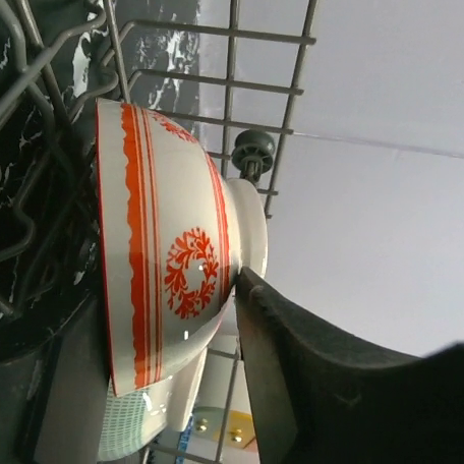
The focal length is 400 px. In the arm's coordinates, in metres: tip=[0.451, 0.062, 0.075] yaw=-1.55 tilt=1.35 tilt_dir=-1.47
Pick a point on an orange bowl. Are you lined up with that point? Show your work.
Orange bowl: pixel (169, 251)
Going straight down, the gripper lands at: (32, 245)
Gap right in the picture ≈ -0.018 m (measured in the arm's xy plane; from this camera angle, the point appears right of the landing spot)
Gap up in the picture ≈ 0.034 m
Picture right, in the arm's axes = (cos(yaw), sin(yaw)) = (cos(-1.55), sin(-1.55)) = (0.021, -1.000)
Picture up, in the arm's axes = (-sin(yaw), cos(yaw)) = (1.000, 0.021)
Move = gap right × picture right + gap up × picture up = -0.018 × (0.021, -1.000) + 0.034 × (1.000, 0.021) = (0.034, 0.019) m
New position = tip + move = (0.451, 0.062) + (0.034, 0.019) = (0.485, 0.081) m
Length of the move = √(0.034² + 0.019²) = 0.039 m
Lined up (within 0.02 m)? 0.039 ≥ 0.02, so no
